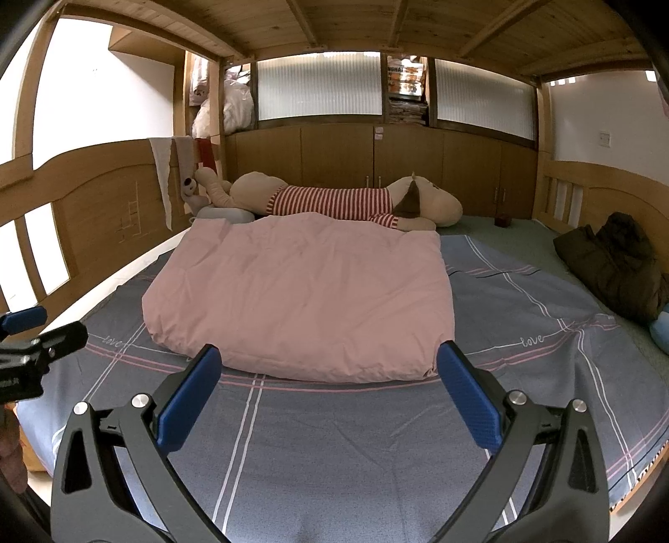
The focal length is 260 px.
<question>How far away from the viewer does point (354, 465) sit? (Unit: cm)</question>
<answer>Point (354, 465) is at a depth of 23.5 centimeters.</answer>
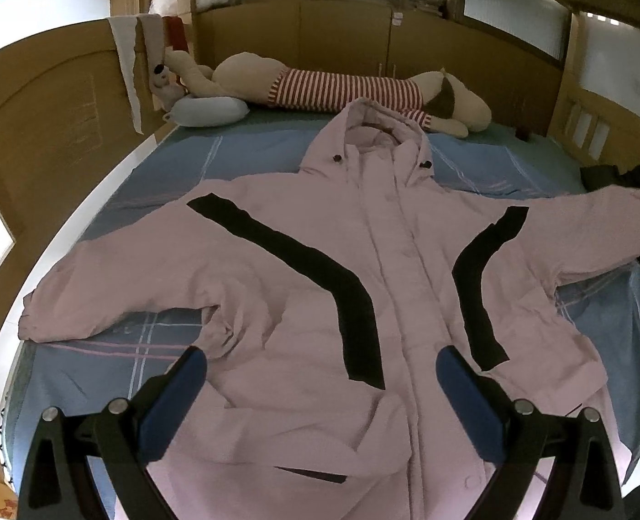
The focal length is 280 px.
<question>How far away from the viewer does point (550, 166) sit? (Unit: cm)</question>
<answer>Point (550, 166) is at a depth of 79.6 centimeters.</answer>
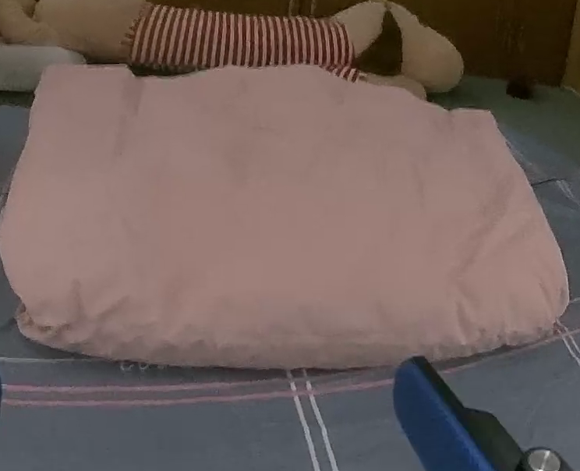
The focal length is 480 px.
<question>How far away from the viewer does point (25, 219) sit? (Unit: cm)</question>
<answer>Point (25, 219) is at a depth of 33.3 centimeters.</answer>
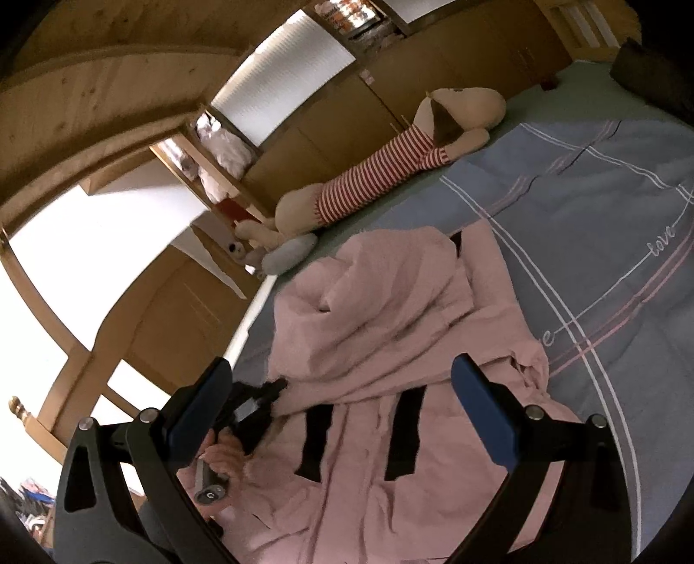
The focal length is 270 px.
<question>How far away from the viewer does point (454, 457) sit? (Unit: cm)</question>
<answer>Point (454, 457) is at a depth of 18.6 centimeters.</answer>
